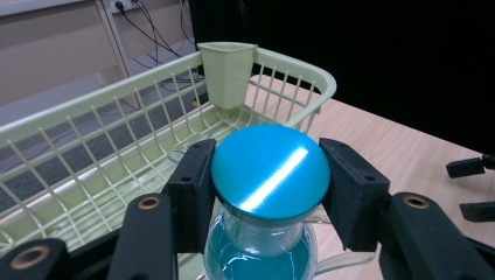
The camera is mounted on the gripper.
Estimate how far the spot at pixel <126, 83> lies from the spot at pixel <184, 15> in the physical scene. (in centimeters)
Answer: 153.0
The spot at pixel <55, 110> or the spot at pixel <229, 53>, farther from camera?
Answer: spot at pixel <229, 53>
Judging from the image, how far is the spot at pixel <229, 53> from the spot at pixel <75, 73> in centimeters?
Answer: 134.6
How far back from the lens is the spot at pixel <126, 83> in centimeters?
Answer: 33.9
